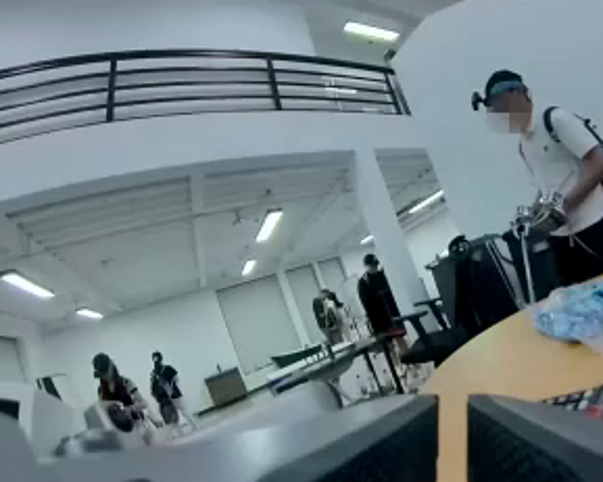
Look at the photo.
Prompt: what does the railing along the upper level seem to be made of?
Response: dark painted metal

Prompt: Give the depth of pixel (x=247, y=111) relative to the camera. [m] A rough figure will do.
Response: Approx. 2.8 meters.

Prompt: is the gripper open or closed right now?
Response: it looks slightly open, with a narrow gap between the two dark jaws.

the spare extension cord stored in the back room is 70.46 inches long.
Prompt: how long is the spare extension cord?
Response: the spare extension cord is 70.46 inches long.

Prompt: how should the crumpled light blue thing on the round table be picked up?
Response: pinch a raised fold gently and lift it slowly so it doesn't snag or drag other things along.

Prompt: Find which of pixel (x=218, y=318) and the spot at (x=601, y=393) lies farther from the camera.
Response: Pixel (x=218, y=318).

